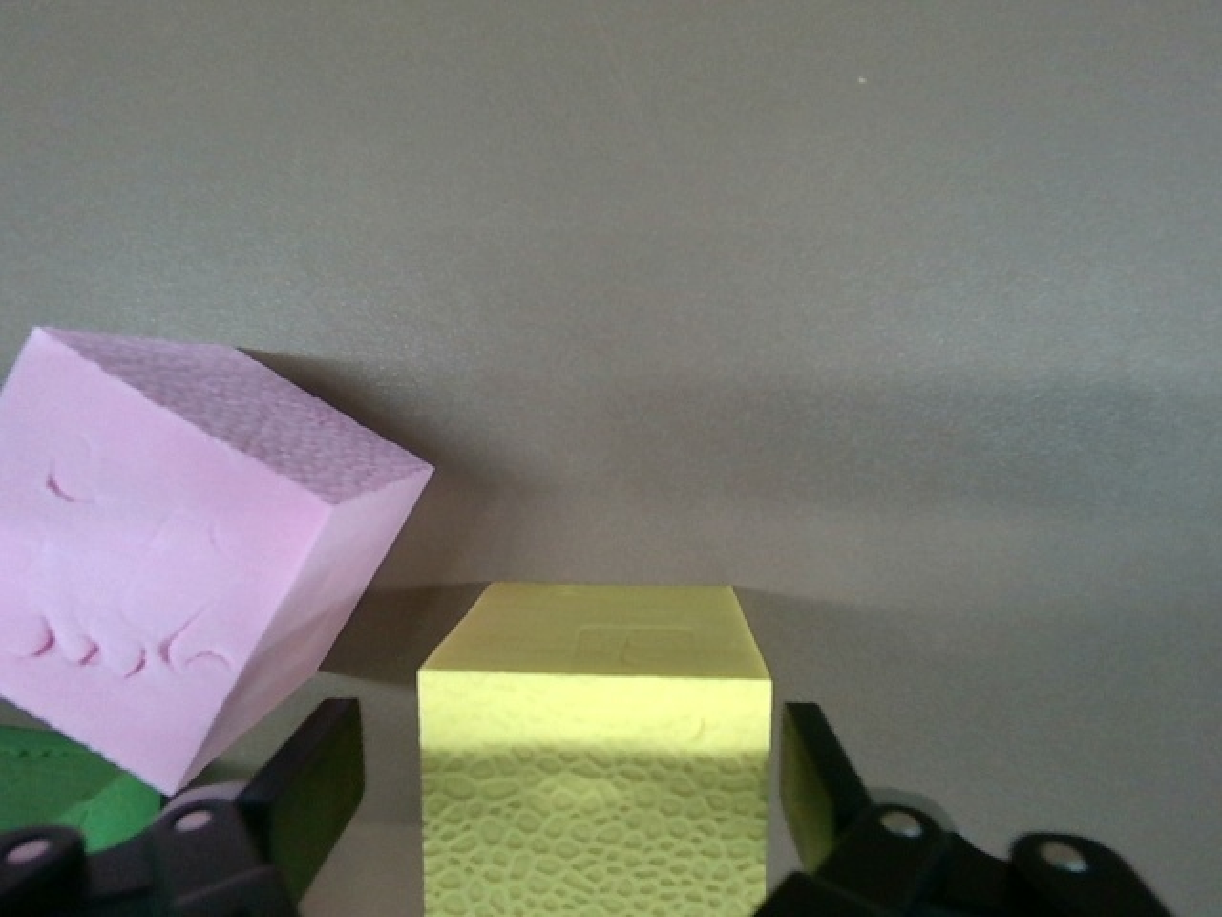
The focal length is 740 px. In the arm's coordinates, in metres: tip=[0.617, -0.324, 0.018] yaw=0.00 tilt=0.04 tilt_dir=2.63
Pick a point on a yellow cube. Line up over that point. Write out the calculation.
Yellow cube: pixel (596, 717)
Spot straight below the gripper: (570, 746)
Error right in the picture ~ 0.008 m
Error up in the picture ~ 0.023 m
Picture right, in the arm's axes = (cos(yaw), sin(yaw)) = (cos(0.00), sin(0.00)) = (1.000, 0.000)
Picture up, in the arm's axes = (-sin(yaw), cos(yaw)) = (0.000, 1.000)
Move = error right * picture right + error up * picture up = 0.008 * (1.000, 0.000) + 0.023 * (0.000, 1.000) = (0.008, 0.023) m
Goal = tip + move = (0.617, -0.324) + (0.008, 0.023) = (0.625, -0.301) m
Length of the move = sqrt(0.008**2 + 0.023**2) = 0.024 m
Already lined up (within 0.02 m)? 0.024 >= 0.02, so no
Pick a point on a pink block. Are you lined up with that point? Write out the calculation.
Pink block: pixel (201, 520)
Spot straight below the gripper: (570, 746)
Error right in the picture ~ -0.060 m
Error up in the picture ~ 0.057 m
Picture right, in the arm's axes = (cos(yaw), sin(yaw)) = (cos(0.00), sin(0.00)) = (1.000, 0.000)
Picture up, in the arm's axes = (-sin(yaw), cos(yaw)) = (0.000, 1.000)
Move = error right * picture right + error up * picture up = -0.060 * (1.000, 0.000) + 0.057 * (0.000, 1.000) = (-0.060, 0.057) m
Goal = tip + move = (0.617, -0.324) + (-0.060, 0.057) = (0.557, -0.267) m
Length of the move = sqrt((-0.060)**2 + 0.057**2) = 0.083 m
Lined up (within 0.02 m)? 0.083 >= 0.02, so no
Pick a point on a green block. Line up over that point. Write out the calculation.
Green block: pixel (52, 782)
Spot straight below the gripper: (570, 746)
Error right in the picture ~ -0.126 m
Error up in the picture ~ -0.012 m
Picture right, in the arm's axes = (cos(yaw), sin(yaw)) = (cos(0.00), sin(0.00)) = (1.000, 0.000)
Picture up, in the arm's axes = (-sin(yaw), cos(yaw)) = (0.000, 1.000)
Move = error right * picture right + error up * picture up = -0.126 * (1.000, 0.000) + (-0.012) * (0.000, 1.000) = (-0.126, -0.012) m
Goal = tip + move = (0.617, -0.324) + (-0.126, -0.012) = (0.491, -0.336) m
Length of the move = sqrt((-0.126)**2 + (-0.012)**2) = 0.127 m
Already lined up (within 0.02 m)? 0.127 >= 0.02, so no
